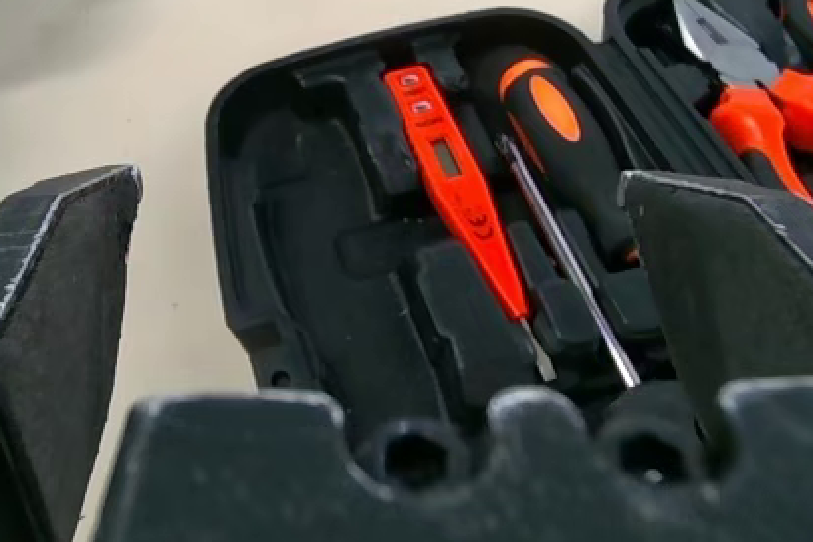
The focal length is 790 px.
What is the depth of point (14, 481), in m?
0.062
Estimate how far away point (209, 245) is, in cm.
26.7
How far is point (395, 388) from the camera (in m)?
0.220
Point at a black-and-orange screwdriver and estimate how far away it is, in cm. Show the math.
Position in the image: (562, 134)
Endpoints: (539, 172), (602, 127)
Size in pixels = √((602 − 539)² + (172 − 127)²) = 77 px
Actual size ≈ 2.6 cm
Depth = focal length × actual size / size in pixels = 790 × 2.6 / 77 = 26.7 cm
